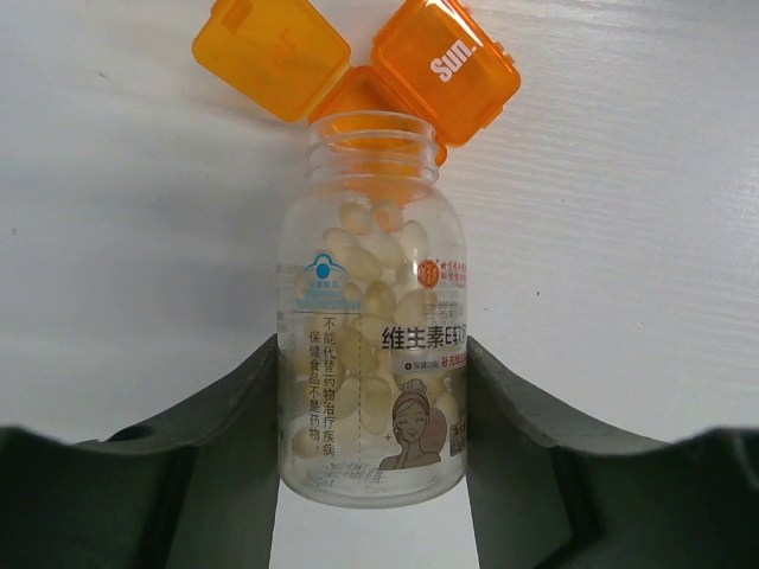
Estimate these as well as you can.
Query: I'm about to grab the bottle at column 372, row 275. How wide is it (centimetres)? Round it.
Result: roughly 5cm
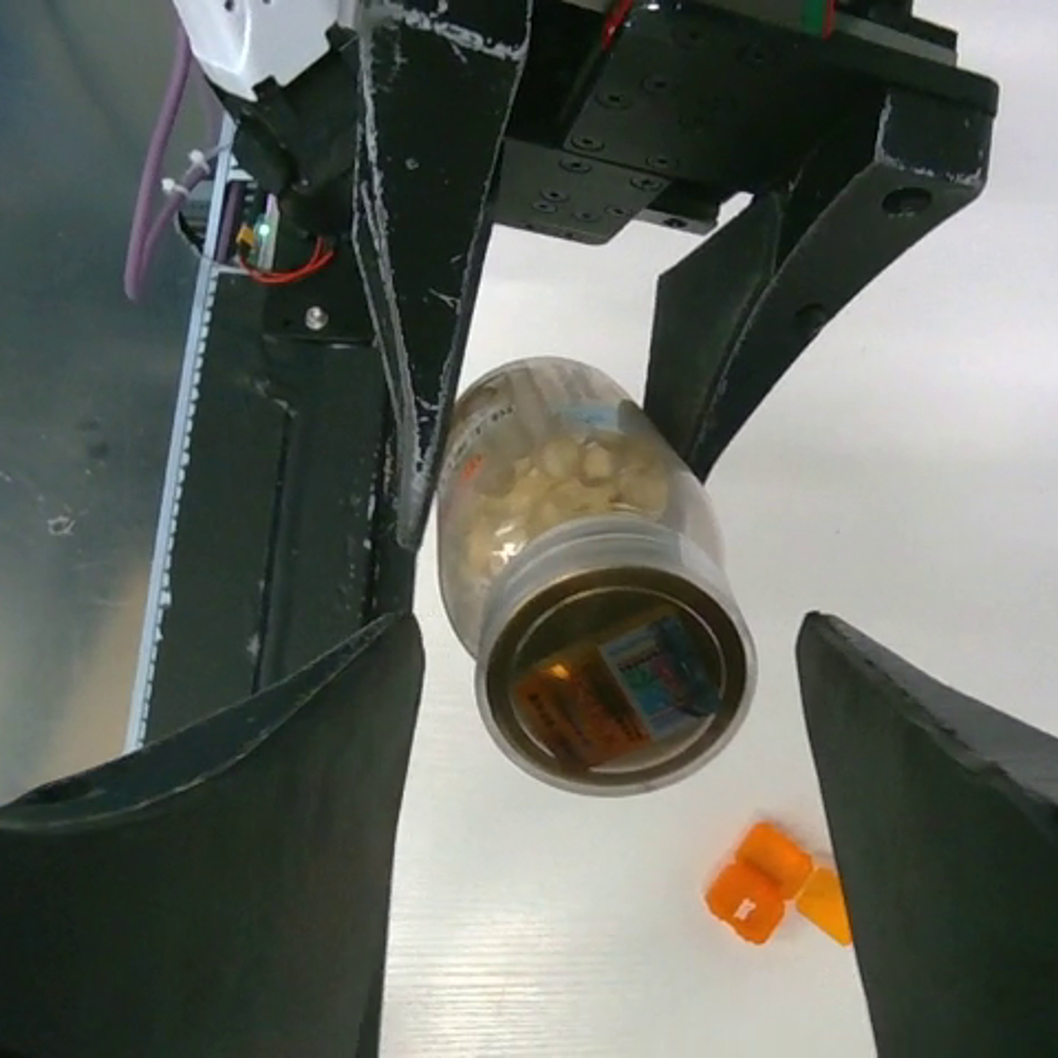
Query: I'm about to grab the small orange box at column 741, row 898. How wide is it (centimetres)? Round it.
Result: roughly 4cm
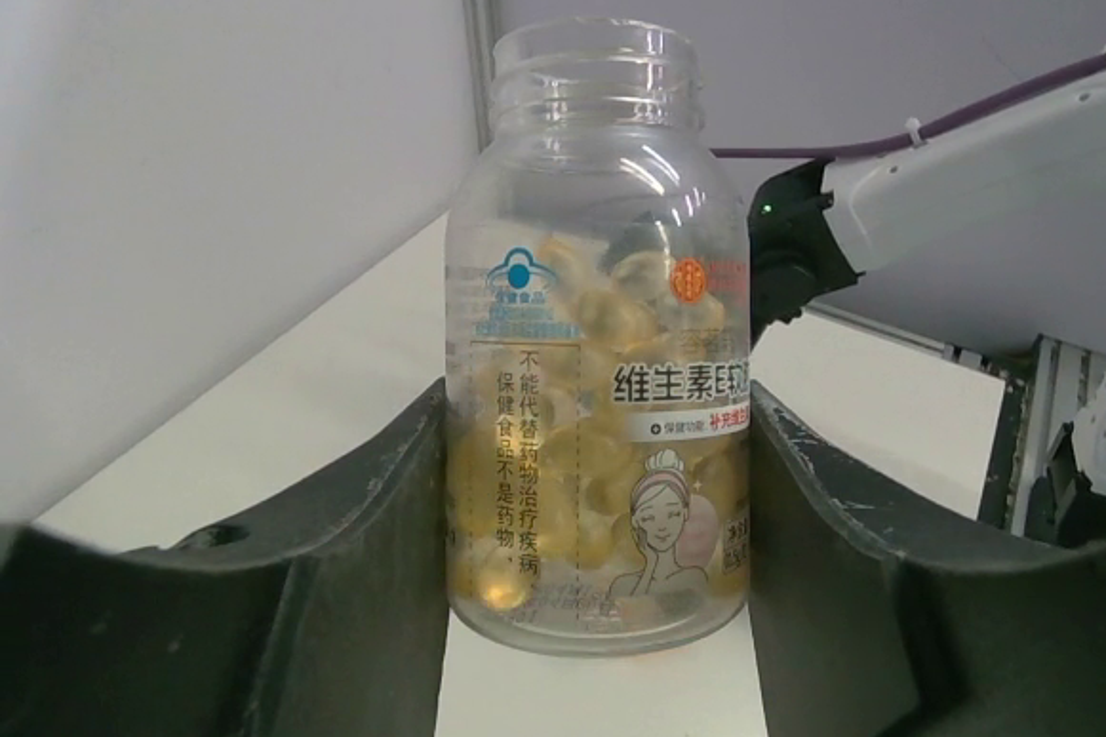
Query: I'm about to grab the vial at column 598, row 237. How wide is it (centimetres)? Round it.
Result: roughly 5cm
